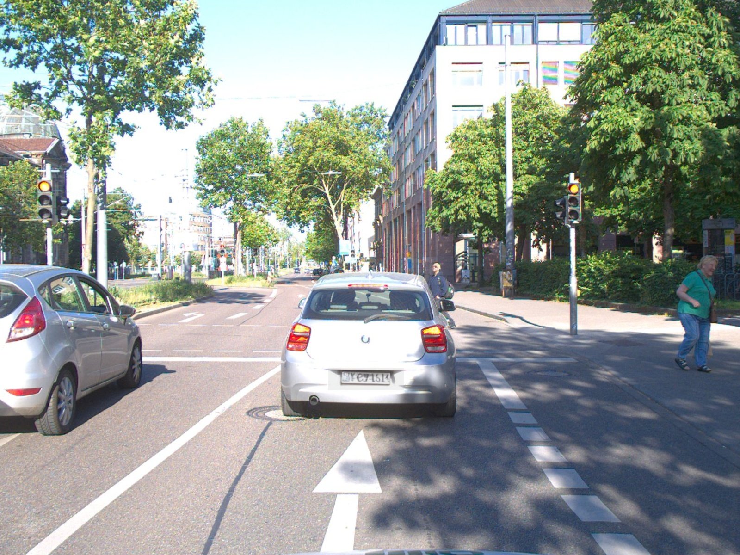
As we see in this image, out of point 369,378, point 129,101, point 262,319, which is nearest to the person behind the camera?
point 369,378

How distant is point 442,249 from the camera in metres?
60.0

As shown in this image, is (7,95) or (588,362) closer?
(588,362)

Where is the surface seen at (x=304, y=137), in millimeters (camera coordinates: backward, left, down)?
(-78931, 6892, -14077)

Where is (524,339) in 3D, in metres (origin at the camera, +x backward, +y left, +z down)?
(-16.18, -3.35, 1.28)

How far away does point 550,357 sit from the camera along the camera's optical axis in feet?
41.5

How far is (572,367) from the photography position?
11.4m

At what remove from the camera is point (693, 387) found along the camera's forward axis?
9170mm

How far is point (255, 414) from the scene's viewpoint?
25.8 feet

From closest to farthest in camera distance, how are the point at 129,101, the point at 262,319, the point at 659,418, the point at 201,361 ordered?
the point at 659,418 → the point at 201,361 → the point at 129,101 → the point at 262,319

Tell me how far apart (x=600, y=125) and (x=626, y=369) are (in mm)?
13713

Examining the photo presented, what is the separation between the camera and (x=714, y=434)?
270 inches

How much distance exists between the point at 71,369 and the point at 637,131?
19057 millimetres

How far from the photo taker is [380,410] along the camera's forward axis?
7.76 metres

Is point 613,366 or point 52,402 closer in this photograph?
point 52,402

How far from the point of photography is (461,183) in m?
38.1

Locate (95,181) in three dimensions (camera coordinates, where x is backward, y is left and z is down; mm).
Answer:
(-21445, 7823, -2603)

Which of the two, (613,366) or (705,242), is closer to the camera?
(613,366)

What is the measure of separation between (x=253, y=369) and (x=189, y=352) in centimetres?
262

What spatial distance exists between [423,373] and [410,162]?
73.4m

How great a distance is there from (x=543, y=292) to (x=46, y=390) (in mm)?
27794

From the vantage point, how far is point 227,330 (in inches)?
700

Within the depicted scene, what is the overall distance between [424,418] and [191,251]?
36.4 m
